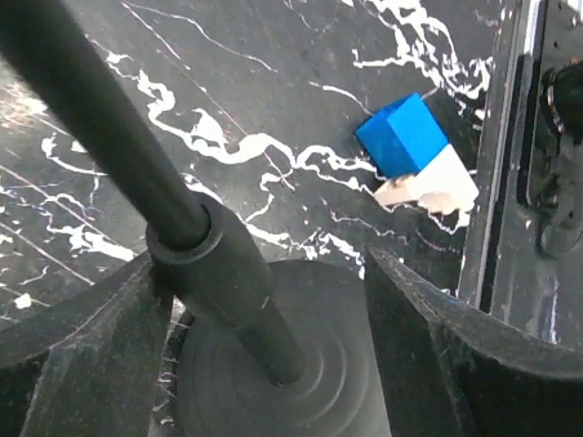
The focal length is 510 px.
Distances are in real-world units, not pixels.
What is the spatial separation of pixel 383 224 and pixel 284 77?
111 mm

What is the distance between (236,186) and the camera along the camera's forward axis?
27.8 cm

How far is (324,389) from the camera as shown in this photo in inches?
8.67

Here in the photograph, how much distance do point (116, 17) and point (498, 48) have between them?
11.77 inches

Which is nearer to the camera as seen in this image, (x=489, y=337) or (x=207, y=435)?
(x=489, y=337)

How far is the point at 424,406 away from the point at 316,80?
252 millimetres

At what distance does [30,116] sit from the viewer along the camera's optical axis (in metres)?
0.230

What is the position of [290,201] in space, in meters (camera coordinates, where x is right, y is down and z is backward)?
(0.000, -0.010, -0.294)

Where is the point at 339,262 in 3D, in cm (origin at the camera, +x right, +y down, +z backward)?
(2.9, 2.6, -30.7)

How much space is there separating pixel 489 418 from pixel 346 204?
0.252 m

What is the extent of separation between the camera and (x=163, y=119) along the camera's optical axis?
261 millimetres

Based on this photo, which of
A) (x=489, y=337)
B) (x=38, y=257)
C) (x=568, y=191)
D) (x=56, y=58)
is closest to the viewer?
(x=56, y=58)

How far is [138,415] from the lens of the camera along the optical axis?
10.8 centimetres

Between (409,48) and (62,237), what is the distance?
0.261 metres

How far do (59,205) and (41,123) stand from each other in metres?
0.040

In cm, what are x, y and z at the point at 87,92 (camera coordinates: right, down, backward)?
(-2.9, -1.8, -6.9)

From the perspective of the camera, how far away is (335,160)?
1.026 ft

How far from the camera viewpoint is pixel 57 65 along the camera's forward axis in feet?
0.207

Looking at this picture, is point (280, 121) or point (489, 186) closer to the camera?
point (280, 121)

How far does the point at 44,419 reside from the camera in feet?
0.207

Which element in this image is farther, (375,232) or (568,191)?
(568,191)

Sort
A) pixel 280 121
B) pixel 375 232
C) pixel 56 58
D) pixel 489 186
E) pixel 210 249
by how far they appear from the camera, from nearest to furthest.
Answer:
1. pixel 56 58
2. pixel 210 249
3. pixel 280 121
4. pixel 375 232
5. pixel 489 186

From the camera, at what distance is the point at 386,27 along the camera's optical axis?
34.5 cm
